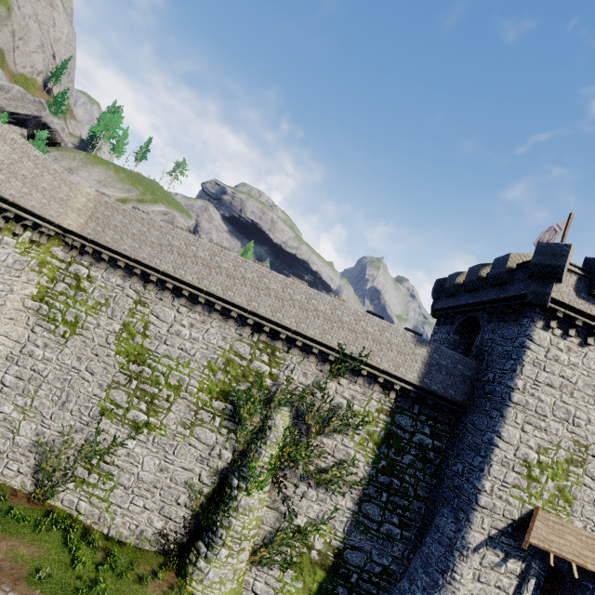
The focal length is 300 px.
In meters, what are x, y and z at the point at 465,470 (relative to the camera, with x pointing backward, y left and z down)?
(-14.77, -8.33, 8.61)

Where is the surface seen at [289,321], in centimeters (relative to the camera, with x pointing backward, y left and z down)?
(-1667, 44, 133)

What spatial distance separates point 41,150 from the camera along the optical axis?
21.0 meters

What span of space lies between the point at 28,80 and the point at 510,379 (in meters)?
93.6

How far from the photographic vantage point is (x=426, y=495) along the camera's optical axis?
16.4 metres

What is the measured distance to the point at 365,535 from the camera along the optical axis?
15945 millimetres

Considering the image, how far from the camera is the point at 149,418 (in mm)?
16125

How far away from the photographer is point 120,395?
1620 cm

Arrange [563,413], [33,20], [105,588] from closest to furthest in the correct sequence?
[105,588]
[563,413]
[33,20]

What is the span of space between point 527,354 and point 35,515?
24.5 metres

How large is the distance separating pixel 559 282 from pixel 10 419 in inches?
1141

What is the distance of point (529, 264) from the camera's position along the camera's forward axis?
51.9 feet

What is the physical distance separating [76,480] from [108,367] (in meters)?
5.87

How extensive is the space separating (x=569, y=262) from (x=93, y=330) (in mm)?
25196

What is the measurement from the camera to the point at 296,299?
16844 millimetres

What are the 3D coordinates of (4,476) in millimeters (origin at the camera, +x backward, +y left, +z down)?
(-15430, 15213, 9282)

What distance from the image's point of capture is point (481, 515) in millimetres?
13516

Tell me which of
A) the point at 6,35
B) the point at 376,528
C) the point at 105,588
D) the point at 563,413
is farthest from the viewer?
the point at 6,35

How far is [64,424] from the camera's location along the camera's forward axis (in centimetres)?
1588

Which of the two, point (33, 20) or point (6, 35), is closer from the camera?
point (6, 35)

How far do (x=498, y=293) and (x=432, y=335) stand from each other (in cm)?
736

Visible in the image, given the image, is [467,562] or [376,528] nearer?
[467,562]
